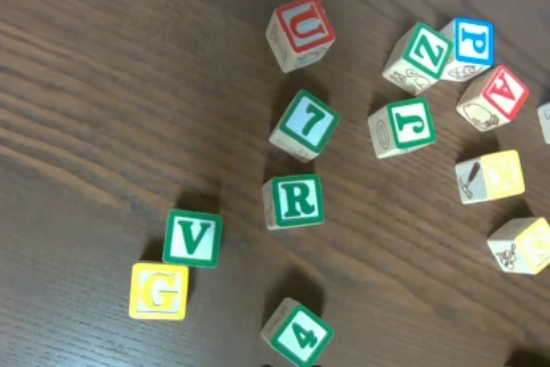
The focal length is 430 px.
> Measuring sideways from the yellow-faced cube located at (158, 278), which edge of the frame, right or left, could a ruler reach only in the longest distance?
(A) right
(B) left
(A) right
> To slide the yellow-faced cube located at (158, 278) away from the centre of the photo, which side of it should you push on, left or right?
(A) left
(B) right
(B) right
